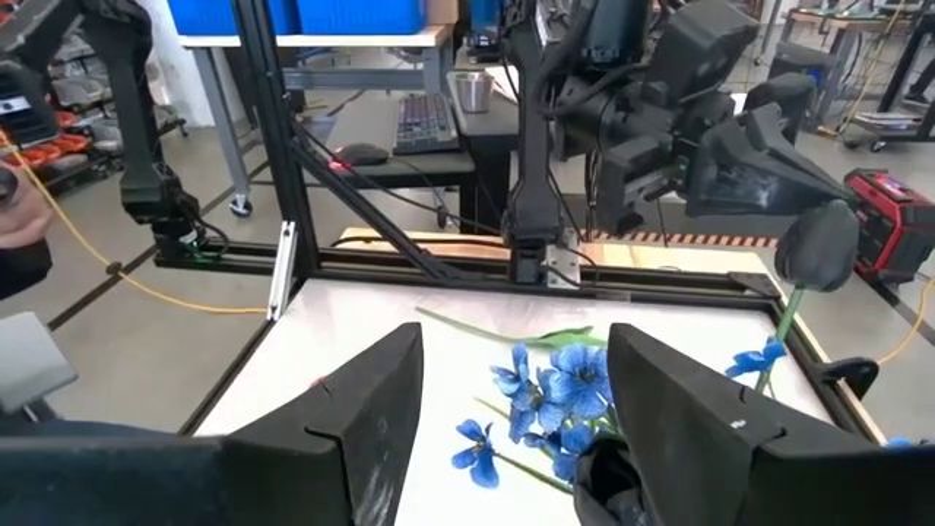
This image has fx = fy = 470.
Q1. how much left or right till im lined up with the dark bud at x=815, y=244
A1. 182 mm right

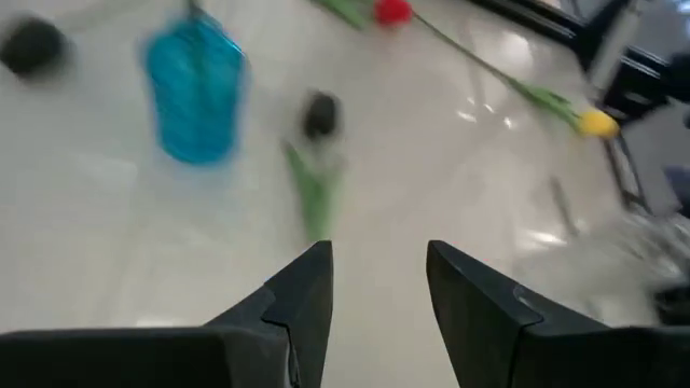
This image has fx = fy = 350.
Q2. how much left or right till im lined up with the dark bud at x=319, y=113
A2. 37 mm left

